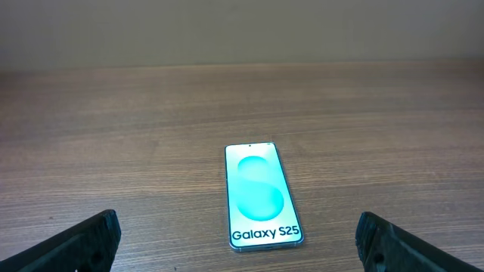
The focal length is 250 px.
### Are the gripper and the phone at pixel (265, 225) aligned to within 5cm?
No

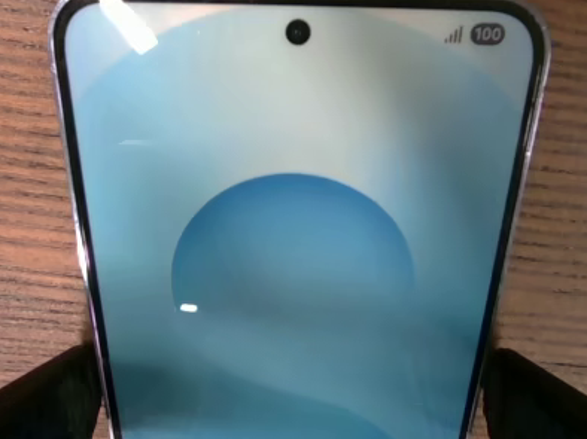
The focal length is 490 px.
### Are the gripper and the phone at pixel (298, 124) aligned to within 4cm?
No

